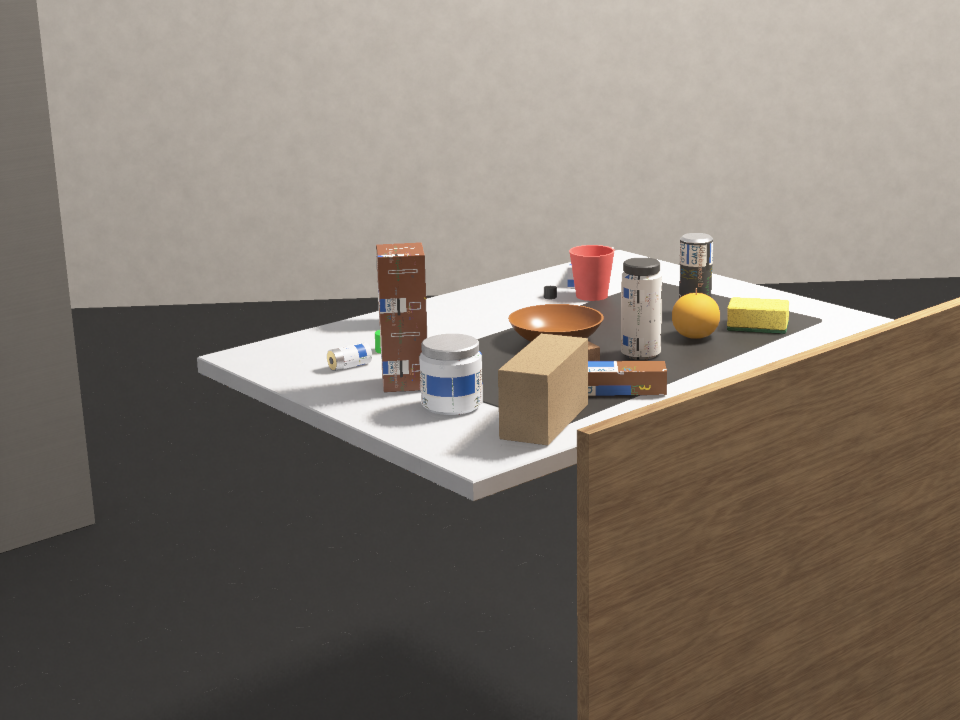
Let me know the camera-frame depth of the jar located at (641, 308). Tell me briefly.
2.32 meters.
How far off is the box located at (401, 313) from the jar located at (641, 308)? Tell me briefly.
approx 0.37 meters
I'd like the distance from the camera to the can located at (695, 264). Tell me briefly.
Looks like 2.50 meters.
